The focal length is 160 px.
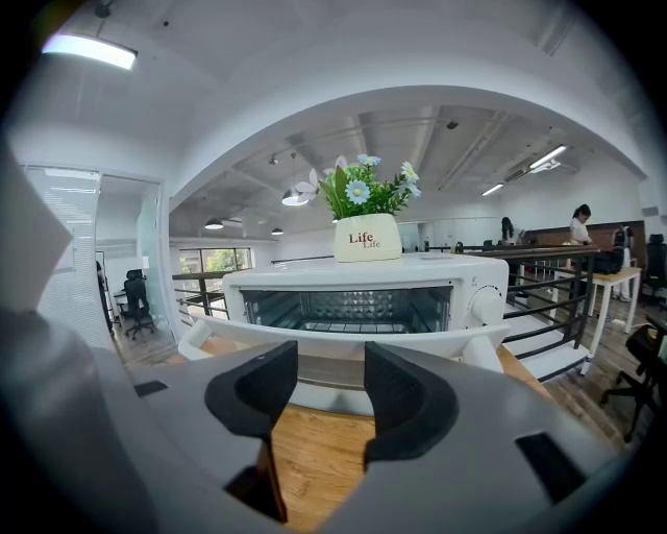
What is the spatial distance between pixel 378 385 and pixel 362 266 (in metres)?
0.152

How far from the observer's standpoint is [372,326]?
419 millimetres

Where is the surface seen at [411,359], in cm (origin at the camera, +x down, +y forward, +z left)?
(4.7, 6.6, -3.8)

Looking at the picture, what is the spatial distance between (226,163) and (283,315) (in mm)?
2156

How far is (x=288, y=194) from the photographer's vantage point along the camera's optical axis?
2945 millimetres

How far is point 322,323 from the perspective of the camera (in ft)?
1.521

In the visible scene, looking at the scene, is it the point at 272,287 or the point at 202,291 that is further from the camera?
the point at 202,291

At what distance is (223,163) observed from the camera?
1511mm

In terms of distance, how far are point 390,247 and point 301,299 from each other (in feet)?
1.073

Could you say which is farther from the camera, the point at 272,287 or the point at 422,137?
the point at 422,137

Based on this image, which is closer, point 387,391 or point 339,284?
point 387,391

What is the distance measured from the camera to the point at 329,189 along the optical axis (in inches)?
10.91

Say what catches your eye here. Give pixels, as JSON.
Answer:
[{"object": "handle", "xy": [459, 336]}]

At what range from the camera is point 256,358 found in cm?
6.6

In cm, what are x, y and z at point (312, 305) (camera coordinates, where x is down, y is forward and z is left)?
(13.1, 49.4, 7.0)

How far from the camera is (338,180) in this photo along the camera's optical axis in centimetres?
25.6

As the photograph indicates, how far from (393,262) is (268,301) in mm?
259

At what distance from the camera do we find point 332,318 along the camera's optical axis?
0.479m
